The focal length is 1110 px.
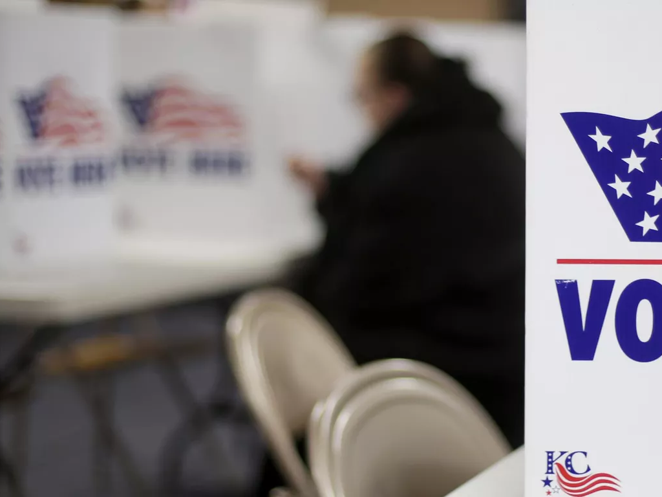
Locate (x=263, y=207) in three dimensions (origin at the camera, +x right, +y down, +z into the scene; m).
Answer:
(-0.21, -0.13, 3.59)

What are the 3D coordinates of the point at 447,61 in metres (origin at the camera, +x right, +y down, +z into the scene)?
(0.25, -0.40, 2.37)

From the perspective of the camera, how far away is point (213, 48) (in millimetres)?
3493

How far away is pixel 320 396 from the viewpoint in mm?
1888

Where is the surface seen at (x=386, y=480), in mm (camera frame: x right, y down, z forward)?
(60, 250, 1198)

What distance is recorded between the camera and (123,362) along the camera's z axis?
413 cm

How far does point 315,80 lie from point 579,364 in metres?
3.12

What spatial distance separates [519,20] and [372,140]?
16.6 ft

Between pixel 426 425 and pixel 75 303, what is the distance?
1.45 metres

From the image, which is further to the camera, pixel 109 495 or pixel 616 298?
pixel 109 495

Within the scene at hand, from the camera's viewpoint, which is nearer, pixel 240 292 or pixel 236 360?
pixel 236 360

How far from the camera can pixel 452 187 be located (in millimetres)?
2305

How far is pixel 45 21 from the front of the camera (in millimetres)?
2685

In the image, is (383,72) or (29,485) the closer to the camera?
(383,72)

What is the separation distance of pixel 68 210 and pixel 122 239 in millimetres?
747

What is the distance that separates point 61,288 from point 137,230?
1038 mm

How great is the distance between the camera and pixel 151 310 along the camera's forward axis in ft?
19.9

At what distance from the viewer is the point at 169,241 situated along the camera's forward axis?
3568 millimetres

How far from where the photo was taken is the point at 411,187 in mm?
2329

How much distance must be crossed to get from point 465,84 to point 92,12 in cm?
102

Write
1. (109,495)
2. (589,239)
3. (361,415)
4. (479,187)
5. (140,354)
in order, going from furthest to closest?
1. (140,354)
2. (109,495)
3. (479,187)
4. (361,415)
5. (589,239)

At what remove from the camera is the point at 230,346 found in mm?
1722

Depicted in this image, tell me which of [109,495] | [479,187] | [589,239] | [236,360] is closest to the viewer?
[589,239]
